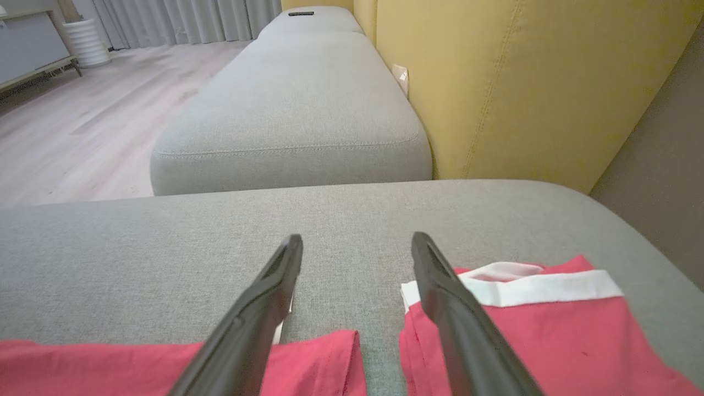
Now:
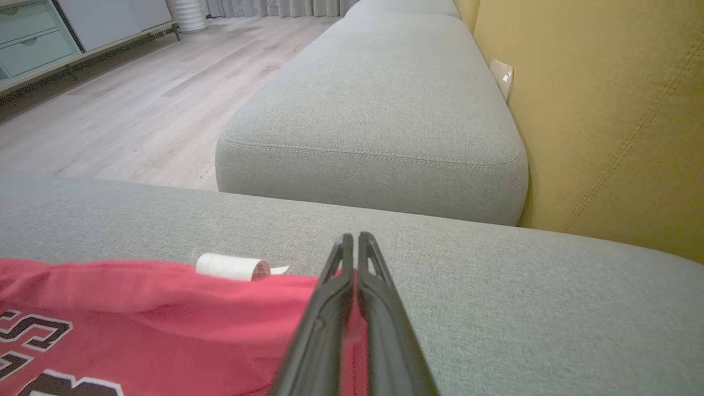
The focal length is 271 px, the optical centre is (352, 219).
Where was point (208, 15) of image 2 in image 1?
[110, 48]
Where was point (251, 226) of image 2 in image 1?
[202, 209]
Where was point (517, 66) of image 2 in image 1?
[411, 66]
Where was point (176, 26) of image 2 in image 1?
[75, 62]
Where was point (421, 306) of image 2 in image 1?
[351, 233]
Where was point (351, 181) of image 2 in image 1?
[287, 173]
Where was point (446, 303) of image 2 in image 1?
[369, 228]
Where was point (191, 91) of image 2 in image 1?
[104, 124]
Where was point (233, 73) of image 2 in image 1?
[149, 102]
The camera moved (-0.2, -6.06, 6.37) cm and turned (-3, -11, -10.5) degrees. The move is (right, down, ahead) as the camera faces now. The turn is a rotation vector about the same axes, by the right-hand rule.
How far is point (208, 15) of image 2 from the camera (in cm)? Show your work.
In image 1: (110, 48)
Lens distortion: too large to triangulate
Depth by eye ≈ 327.2 cm
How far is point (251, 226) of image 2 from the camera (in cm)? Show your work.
In image 1: (202, 209)
Lens distortion: small
Without the rotation = (202, 209) rotated by (3, 11, 10.5) degrees = (268, 175)
Shift in y = 175 - 226 = -51 px
Pixels from centre = 175 - 219 = -44 px
Depth = (focal length · move down - pixels from centre · move ahead) / shift = (271 · (-6.06) - (-44) · 6.37) / (-51) = (-1642.26 - (-280.28)) / (-51) = -1361.98 / (-51) = 26.7 cm
